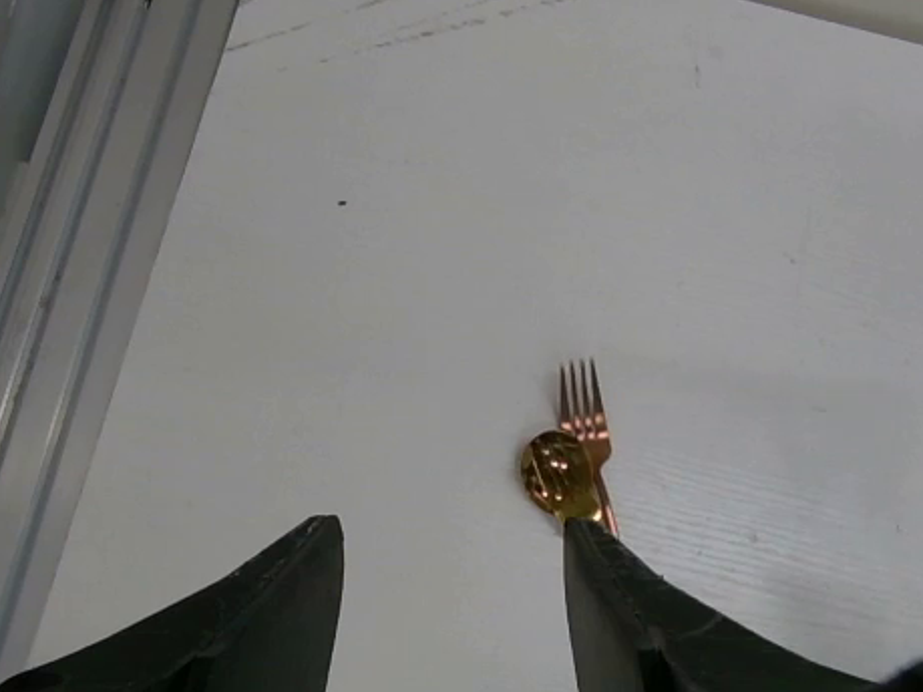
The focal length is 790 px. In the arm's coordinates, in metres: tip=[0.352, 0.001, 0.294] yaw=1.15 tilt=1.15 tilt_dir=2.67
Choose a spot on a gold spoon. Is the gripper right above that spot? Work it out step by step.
Gold spoon: pixel (560, 477)
Going straight down, the gripper lands at: (418, 612)
Error right in the picture ~ 0.076 m
Error up in the picture ~ 0.071 m
Picture right, in the arm's axes = (cos(yaw), sin(yaw)) = (cos(1.15), sin(1.15)) = (0.408, 0.913)
Picture up, in the arm's axes = (-sin(yaw), cos(yaw)) = (-0.913, 0.408)
Move = error right * picture right + error up * picture up = 0.076 * (0.408, 0.913) + 0.071 * (-0.913, 0.408) = (-0.034, 0.098) m
New position = tip + move = (0.352, 0.001) + (-0.034, 0.098) = (0.318, 0.099) m
Distance to move = sqrt((-0.034)**2 + 0.098**2) = 0.104 m
Lined up (within 0.02 m)? 0.104 >= 0.02, so no
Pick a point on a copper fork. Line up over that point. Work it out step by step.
Copper fork: pixel (582, 417)
Going straight down, the gripper lands at: (418, 612)
Error right in the picture ~ 0.091 m
Error up in the picture ~ 0.108 m
Picture right, in the arm's axes = (cos(yaw), sin(yaw)) = (cos(1.15), sin(1.15)) = (0.408, 0.913)
Picture up, in the arm's axes = (-sin(yaw), cos(yaw)) = (-0.913, 0.408)
Move = error right * picture right + error up * picture up = 0.091 * (0.408, 0.913) + 0.108 * (-0.913, 0.408) = (-0.061, 0.127) m
New position = tip + move = (0.352, 0.001) + (-0.061, 0.127) = (0.291, 0.128) m
Distance to move = sqrt((-0.061)**2 + 0.127**2) = 0.141 m
Lined up before moving (within 0.02 m)? 0.141 >= 0.02, so no
